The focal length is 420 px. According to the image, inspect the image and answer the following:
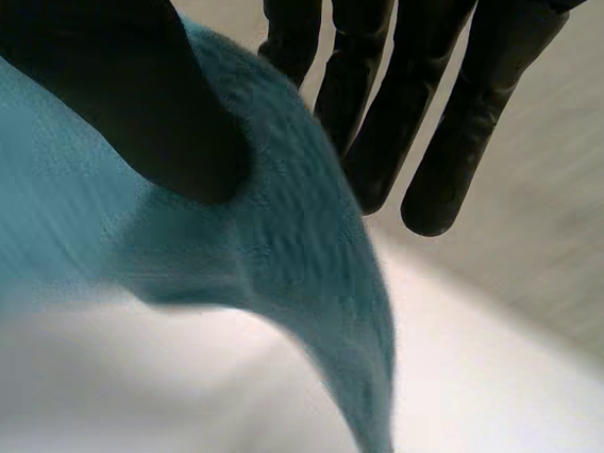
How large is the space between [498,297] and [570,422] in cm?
22.7

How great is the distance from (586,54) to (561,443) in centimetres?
43.9

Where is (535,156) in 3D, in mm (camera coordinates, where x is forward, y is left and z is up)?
(551, -309, 92)

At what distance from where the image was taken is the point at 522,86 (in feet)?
1.771

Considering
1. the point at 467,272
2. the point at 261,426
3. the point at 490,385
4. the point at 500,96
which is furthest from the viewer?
the point at 467,272

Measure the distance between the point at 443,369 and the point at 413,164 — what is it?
1.036 feet

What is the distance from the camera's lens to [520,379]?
43.8cm

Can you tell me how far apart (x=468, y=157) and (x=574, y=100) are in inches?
20.46

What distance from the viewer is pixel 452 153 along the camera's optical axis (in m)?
0.115

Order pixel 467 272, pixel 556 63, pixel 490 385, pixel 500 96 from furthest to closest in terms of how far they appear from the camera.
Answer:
pixel 467 272, pixel 556 63, pixel 490 385, pixel 500 96

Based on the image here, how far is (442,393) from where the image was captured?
37.9 centimetres

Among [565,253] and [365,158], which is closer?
[365,158]

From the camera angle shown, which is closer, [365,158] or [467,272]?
[365,158]

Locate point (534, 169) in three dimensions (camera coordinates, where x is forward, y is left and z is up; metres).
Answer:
(0.554, -0.309, 0.076)

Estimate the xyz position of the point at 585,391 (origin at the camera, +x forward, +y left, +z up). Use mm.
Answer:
(460, -313, -183)

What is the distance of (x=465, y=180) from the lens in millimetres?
116

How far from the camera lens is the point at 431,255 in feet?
2.090

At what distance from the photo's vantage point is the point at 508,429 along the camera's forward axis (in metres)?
0.362

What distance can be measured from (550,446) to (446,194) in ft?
1.171

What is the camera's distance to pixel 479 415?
368mm

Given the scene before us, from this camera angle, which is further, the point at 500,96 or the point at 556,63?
the point at 556,63

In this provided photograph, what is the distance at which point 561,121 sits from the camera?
530 mm

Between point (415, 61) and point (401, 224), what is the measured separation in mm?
544
